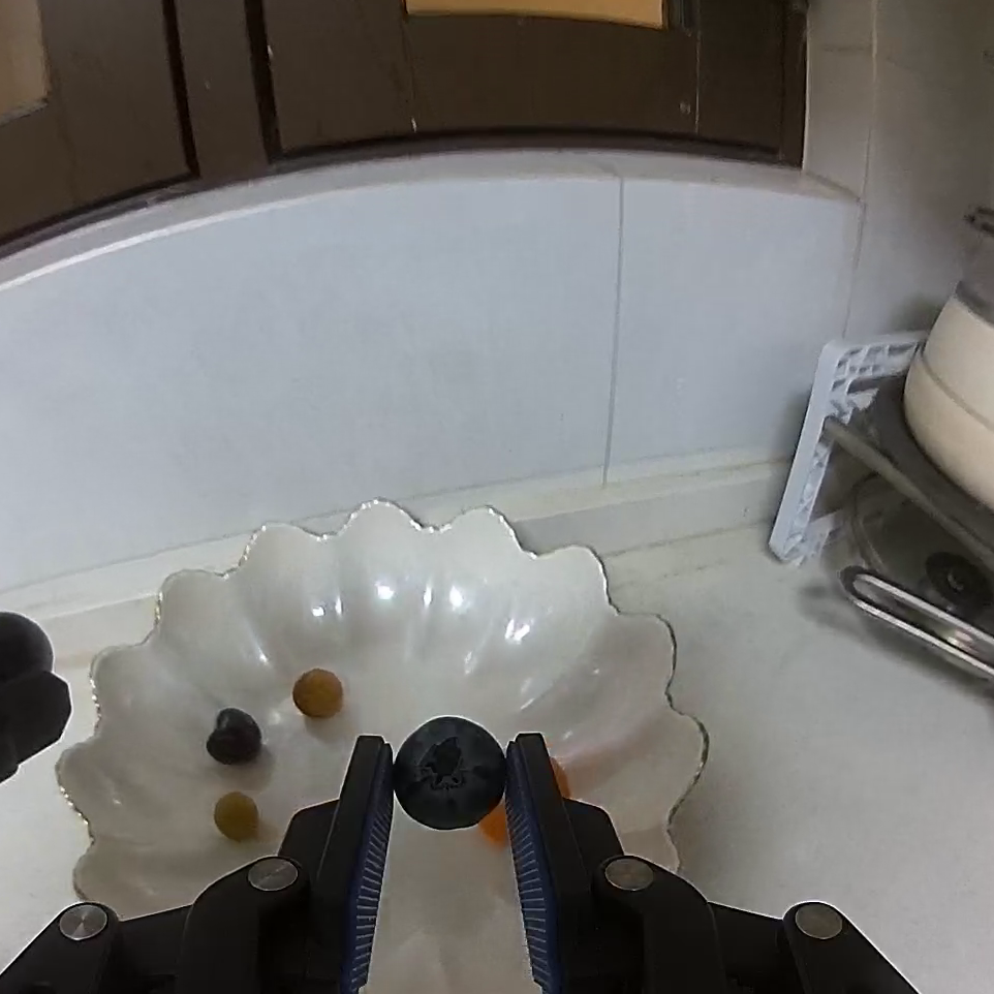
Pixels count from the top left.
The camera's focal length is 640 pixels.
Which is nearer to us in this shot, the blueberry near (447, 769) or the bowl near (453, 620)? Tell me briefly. The closer one is the blueberry.
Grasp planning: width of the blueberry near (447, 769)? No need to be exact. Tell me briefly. The blueberry near (447, 769): about 2 centimetres.
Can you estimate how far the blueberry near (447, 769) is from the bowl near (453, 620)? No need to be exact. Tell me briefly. Estimated: 24 centimetres.
